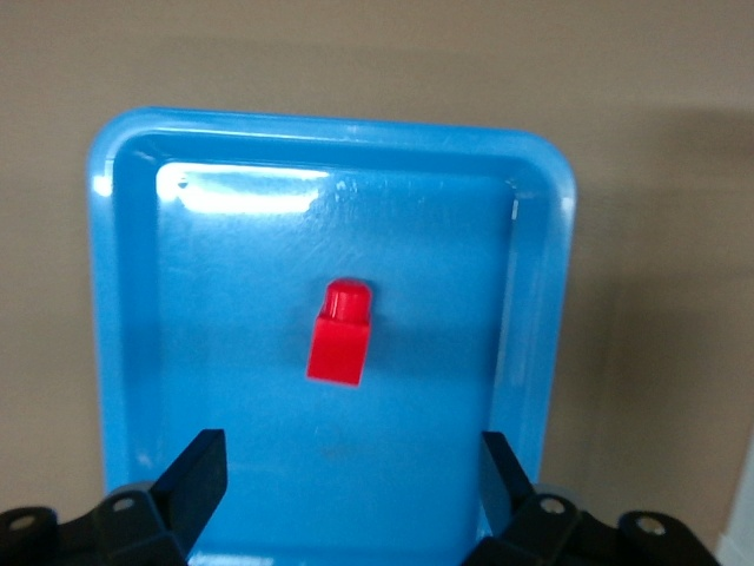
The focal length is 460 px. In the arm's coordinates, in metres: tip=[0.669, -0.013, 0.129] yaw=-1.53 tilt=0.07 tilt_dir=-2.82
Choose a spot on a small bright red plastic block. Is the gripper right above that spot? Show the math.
Small bright red plastic block: at (341, 334)
Spot straight below the gripper: (359, 370)
Offset right in the picture: about -0.009 m
Offset up in the picture: about 0.021 m
Picture right, in the arm's axes = (cos(yaw), sin(yaw)) = (cos(-1.53), sin(-1.53)) = (0.041, -0.999)
Picture up, in the arm's axes = (-sin(yaw), cos(yaw)) = (0.999, 0.041)
Move = offset right * picture right + offset up * picture up = -0.009 * (0.041, -0.999) + 0.021 * (0.999, 0.041) = (0.021, 0.010) m
Target = tip + move = (0.669, -0.013) + (0.021, 0.010) = (0.690, -0.003) m
Length of the move = sqrt(0.021^2 + 0.010^2) = 0.023 m
Lined up (within 0.02 m)? 0.023 >= 0.02, so no
